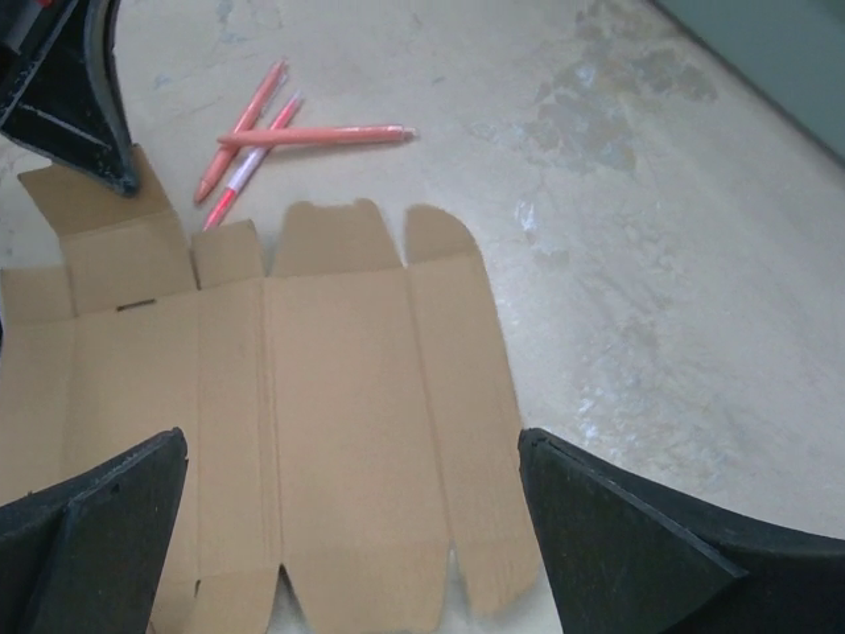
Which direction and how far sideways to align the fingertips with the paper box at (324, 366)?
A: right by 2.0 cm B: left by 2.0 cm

B

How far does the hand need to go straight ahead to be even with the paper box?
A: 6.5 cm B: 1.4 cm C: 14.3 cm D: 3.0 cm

C

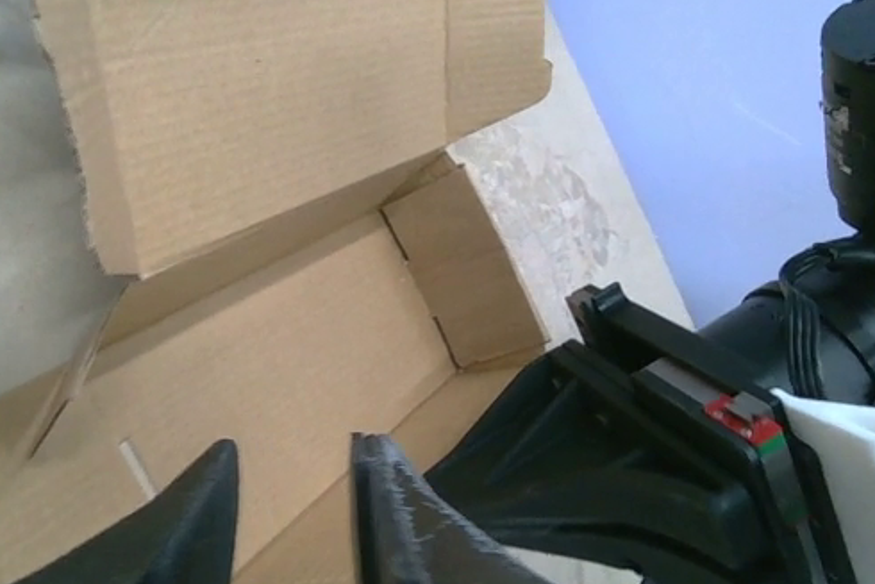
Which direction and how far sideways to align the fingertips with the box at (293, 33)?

left by 0.7 cm

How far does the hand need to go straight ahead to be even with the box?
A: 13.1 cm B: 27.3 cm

A

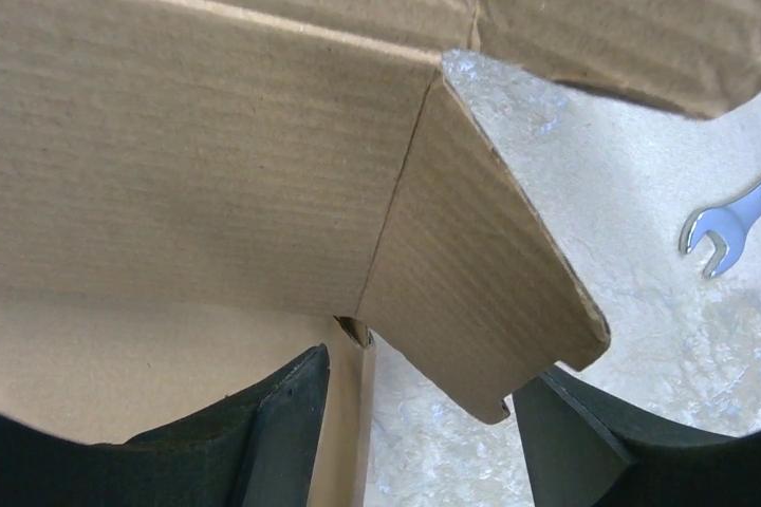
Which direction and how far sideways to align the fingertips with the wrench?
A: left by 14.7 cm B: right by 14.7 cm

B

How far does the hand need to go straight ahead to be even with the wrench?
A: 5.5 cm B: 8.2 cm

B

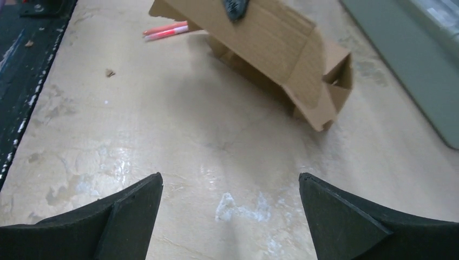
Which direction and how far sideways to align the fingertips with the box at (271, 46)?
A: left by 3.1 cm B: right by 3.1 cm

B

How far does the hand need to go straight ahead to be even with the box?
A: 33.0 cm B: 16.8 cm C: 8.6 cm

C

